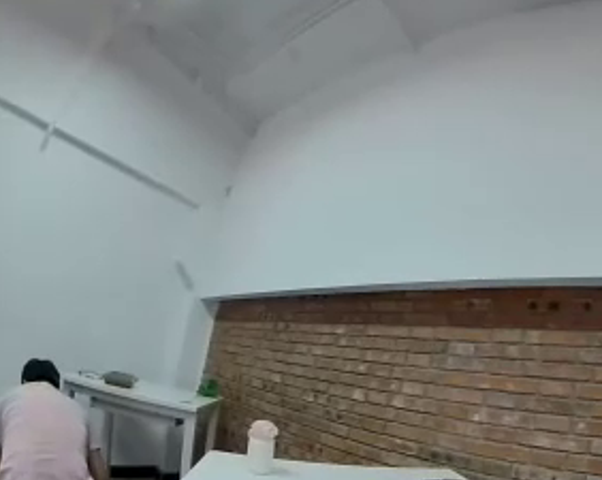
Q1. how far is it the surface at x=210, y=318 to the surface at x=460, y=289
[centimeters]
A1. About 212.2 centimeters, straight-line.

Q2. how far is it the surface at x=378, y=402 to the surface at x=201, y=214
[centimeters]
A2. About 223.7 centimeters, straight-line.

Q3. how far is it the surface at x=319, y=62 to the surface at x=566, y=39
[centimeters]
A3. About 173.8 centimeters, straight-line.

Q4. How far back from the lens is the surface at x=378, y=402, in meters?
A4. Estimated at 1.199 meters.

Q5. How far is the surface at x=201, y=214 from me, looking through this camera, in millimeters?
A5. Looks like 2921 millimeters.

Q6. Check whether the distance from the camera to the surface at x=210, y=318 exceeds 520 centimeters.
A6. no

